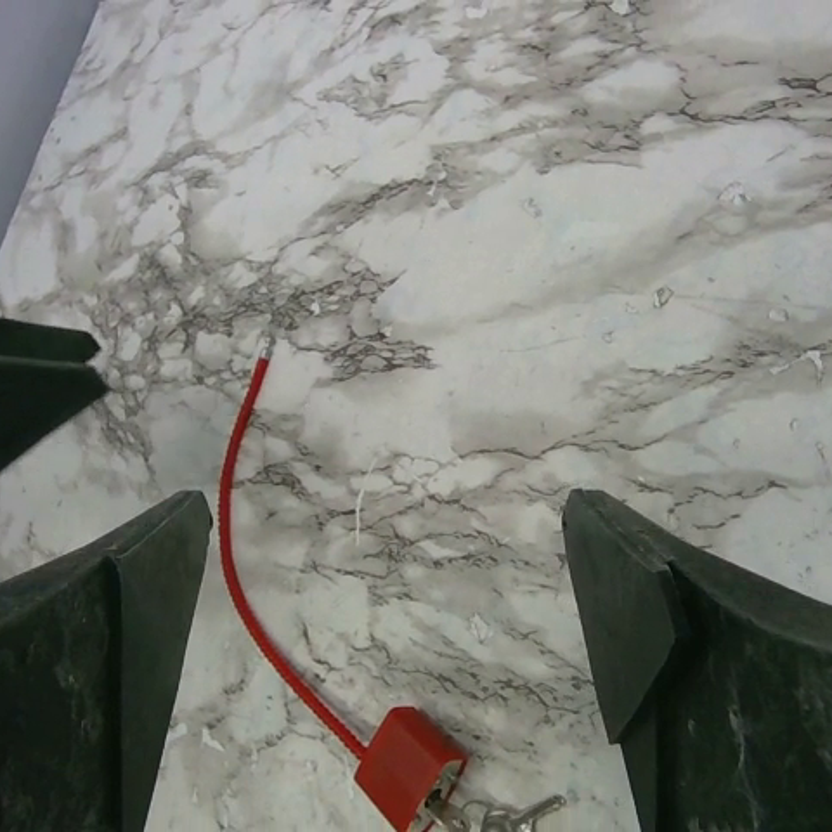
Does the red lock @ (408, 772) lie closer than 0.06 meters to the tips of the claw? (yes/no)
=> No.
